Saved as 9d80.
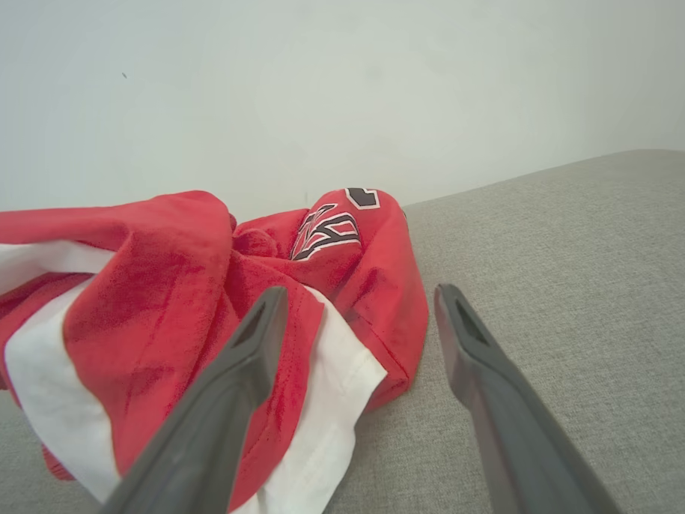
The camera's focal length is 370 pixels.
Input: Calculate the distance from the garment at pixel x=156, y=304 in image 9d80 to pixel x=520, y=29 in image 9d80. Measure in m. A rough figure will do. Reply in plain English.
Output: Roughly 0.58 meters in a straight line.
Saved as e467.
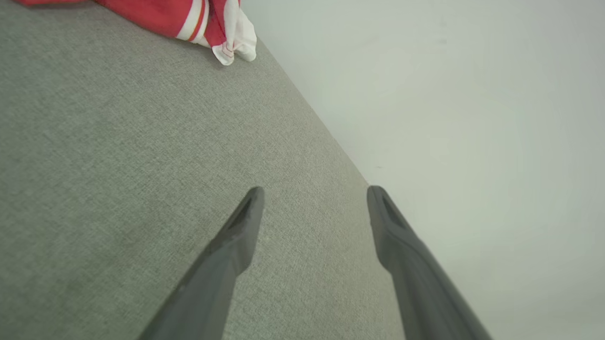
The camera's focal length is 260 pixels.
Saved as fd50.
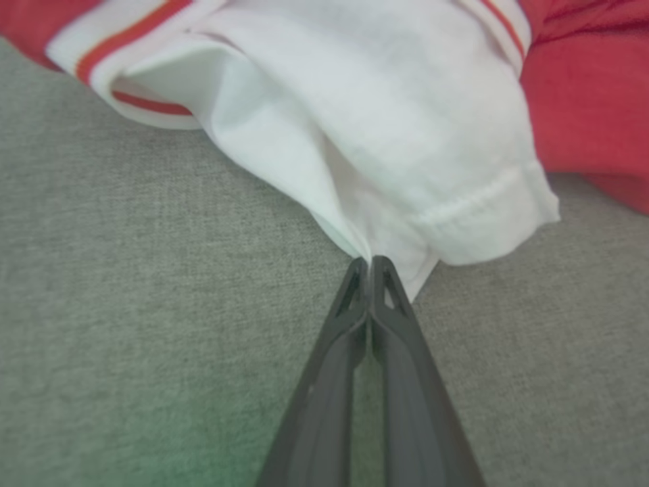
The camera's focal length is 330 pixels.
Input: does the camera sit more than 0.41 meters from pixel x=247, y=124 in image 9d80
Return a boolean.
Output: True
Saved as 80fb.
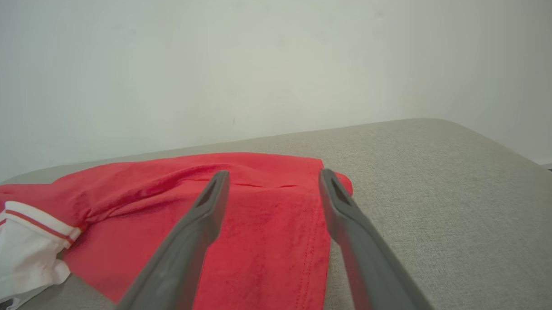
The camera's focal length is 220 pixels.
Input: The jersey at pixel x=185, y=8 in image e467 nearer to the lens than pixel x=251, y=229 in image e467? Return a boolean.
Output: False
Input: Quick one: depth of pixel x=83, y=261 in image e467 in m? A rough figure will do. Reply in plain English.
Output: I'd estimate 0.13 meters.
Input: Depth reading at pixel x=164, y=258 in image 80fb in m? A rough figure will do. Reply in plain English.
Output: About 0.06 meters from the camera.
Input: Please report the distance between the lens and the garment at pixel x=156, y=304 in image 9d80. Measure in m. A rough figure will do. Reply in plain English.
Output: Approximately 0.17 meters.
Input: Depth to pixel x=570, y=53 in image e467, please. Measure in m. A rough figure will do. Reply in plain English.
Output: Close to 0.46 meters.
